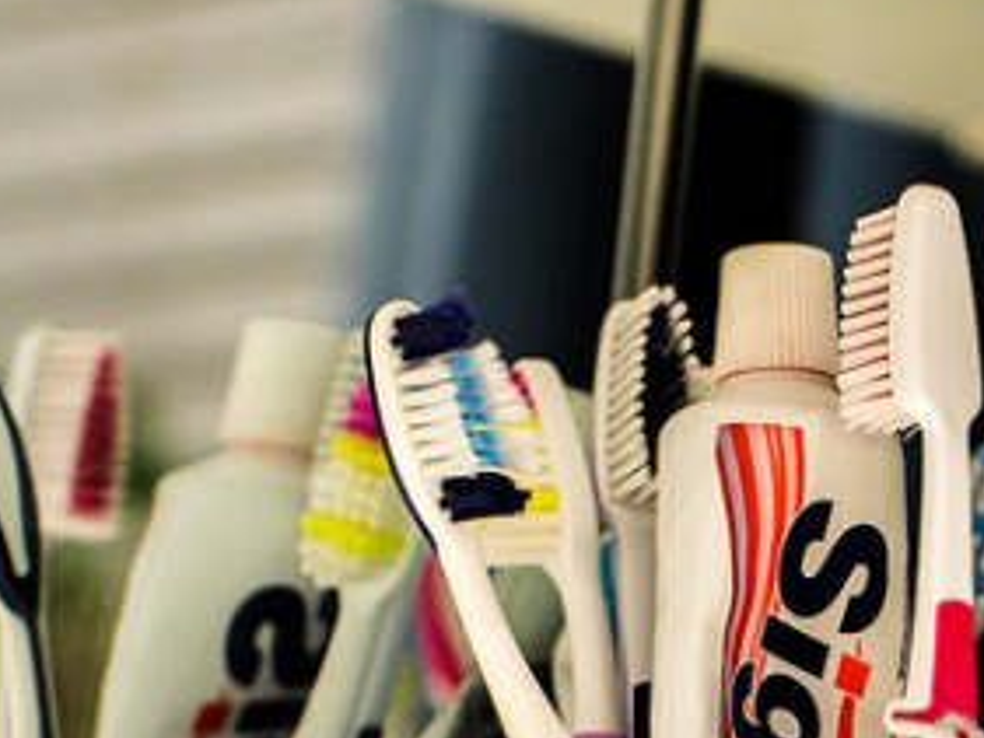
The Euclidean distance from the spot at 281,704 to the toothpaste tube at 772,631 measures 11 centimetres.
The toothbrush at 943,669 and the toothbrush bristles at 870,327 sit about 5 centimetres from each other.
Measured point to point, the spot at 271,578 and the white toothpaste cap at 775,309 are 11 centimetres apart.
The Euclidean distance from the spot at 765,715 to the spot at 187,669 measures 11 centimetres.
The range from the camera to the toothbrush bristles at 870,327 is 70 centimetres.
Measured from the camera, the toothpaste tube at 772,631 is 71 centimetres away.
